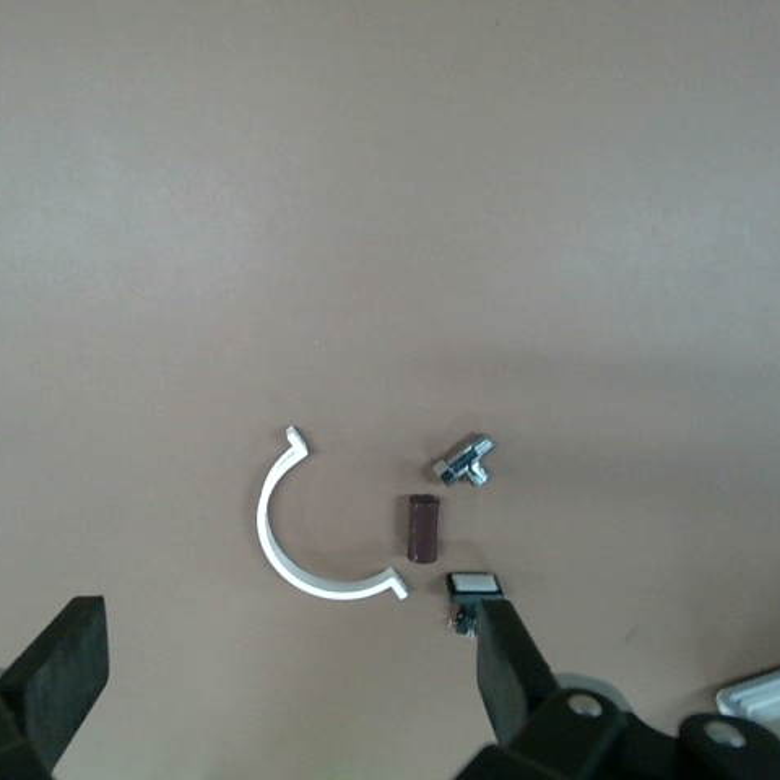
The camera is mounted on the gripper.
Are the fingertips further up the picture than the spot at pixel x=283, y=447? no
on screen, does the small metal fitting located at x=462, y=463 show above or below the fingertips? above
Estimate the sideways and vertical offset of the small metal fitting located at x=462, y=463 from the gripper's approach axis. right: 13.2 centimetres, down: 3.8 centimetres
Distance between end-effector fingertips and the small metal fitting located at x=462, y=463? approx 44.8 centimetres
